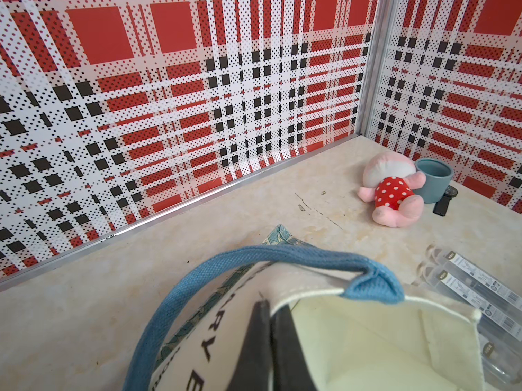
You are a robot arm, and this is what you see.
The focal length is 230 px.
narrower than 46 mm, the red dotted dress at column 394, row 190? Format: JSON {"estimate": false}
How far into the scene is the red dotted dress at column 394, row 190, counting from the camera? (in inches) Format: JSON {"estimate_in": 19.0}
